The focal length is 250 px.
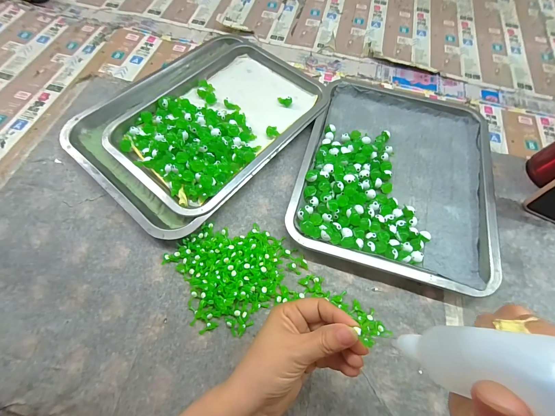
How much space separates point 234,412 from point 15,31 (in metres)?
0.725

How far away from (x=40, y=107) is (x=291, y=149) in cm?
41.1

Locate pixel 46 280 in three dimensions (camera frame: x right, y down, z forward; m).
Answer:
(-0.270, 0.084, 0.292)

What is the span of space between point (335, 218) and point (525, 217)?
27.3 centimetres

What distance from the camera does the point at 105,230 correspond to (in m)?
0.320

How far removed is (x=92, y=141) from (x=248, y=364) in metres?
0.383

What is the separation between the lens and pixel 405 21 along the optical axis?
53.9 centimetres

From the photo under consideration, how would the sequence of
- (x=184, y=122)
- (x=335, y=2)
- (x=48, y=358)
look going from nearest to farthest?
(x=48, y=358)
(x=184, y=122)
(x=335, y=2)

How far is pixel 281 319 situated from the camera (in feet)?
0.718

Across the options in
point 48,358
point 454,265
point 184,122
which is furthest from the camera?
point 184,122

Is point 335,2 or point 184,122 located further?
point 335,2

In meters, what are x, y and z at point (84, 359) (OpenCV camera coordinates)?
(-0.201, 0.157, 0.261)

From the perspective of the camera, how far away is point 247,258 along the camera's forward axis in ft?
0.988

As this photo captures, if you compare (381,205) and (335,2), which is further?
(335,2)

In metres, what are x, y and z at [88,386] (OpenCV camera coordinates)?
(-0.189, 0.179, 0.251)

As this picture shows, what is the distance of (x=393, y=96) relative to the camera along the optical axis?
421 mm

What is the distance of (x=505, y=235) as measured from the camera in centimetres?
34.0

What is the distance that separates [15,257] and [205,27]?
502mm

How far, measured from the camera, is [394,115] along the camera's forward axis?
0.423 meters

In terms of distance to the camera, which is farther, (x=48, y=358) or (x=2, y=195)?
(x=2, y=195)

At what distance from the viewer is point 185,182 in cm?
33.9

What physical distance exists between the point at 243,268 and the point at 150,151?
0.706 feet

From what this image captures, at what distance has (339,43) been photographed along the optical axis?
50.0 cm
